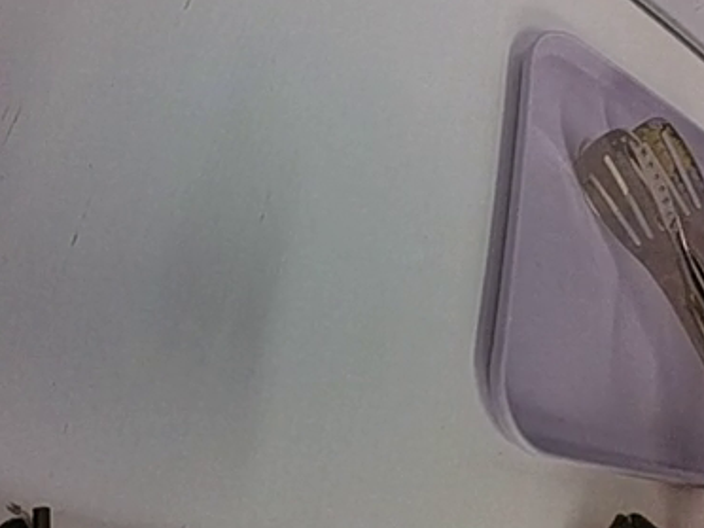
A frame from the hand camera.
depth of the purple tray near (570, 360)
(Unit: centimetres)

28.7 centimetres

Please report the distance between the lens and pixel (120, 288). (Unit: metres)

0.204 metres

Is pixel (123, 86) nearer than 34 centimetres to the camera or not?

yes

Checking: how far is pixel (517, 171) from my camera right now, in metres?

0.291 metres

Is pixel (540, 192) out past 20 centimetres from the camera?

yes

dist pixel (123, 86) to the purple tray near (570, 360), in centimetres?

22.5 centimetres

